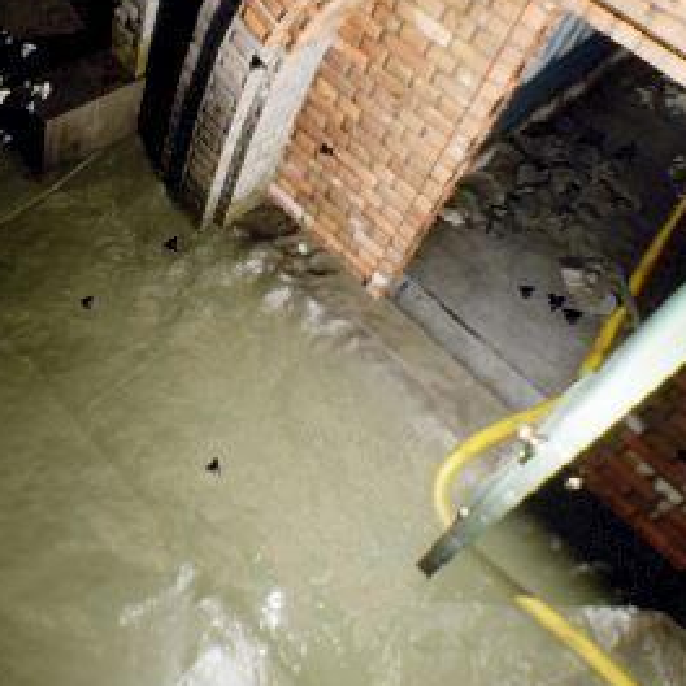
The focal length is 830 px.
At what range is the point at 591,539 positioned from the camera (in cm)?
453

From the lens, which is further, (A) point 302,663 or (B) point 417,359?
(B) point 417,359

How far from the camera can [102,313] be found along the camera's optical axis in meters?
4.61

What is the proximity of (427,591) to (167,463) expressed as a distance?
139cm

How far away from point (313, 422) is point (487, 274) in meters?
1.52

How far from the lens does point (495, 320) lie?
16.8 feet

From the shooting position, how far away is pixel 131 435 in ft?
14.3

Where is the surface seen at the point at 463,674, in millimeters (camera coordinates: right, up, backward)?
(507, -1444, -4295)

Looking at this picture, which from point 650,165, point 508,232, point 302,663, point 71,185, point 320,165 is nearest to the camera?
point 302,663

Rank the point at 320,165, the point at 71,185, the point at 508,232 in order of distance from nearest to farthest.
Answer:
the point at 320,165 → the point at 71,185 → the point at 508,232

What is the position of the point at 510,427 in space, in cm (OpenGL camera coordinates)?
(83, -38, -462)

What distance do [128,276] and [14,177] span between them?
0.95m

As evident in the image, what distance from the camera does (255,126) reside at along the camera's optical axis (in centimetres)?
413

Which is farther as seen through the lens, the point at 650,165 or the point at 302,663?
the point at 650,165

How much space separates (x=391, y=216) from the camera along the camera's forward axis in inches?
176

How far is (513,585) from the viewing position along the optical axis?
434 cm

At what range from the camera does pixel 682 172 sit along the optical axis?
645 centimetres

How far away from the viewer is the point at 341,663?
13.7ft

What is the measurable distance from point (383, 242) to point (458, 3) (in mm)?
1480

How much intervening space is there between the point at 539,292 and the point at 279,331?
5.58 ft

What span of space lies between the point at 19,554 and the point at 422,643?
190 centimetres

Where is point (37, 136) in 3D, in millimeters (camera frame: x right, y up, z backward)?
(-1722, 1156, -4377)
